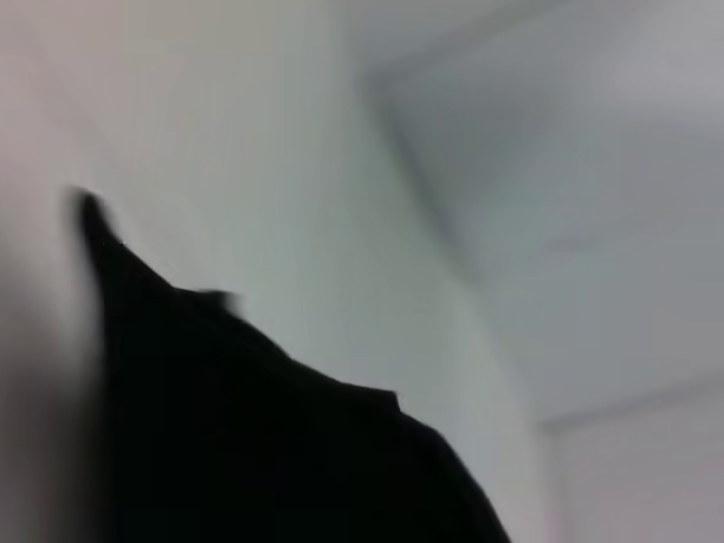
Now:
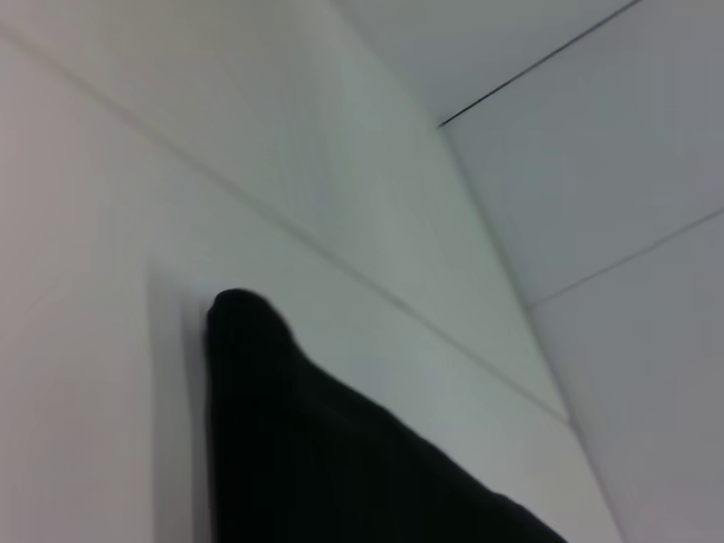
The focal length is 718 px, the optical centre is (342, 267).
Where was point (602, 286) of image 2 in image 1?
out of view
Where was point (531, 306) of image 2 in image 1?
out of view
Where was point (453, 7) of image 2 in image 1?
[596, 345]
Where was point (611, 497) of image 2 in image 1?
out of view
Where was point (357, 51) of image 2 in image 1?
[503, 364]
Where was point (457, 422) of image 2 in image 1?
out of view
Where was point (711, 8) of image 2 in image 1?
out of view
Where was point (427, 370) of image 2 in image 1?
out of view
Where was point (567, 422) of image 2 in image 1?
out of view
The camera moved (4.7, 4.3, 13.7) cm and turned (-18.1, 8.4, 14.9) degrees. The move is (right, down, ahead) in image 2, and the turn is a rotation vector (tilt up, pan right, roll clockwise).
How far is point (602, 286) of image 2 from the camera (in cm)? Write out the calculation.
Match in image 1: out of view, so can't triangulate
Depth ≈ 99.5 cm
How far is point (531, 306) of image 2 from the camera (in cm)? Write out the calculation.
Match in image 1: out of view, so can't triangulate
Depth ≈ 104.0 cm
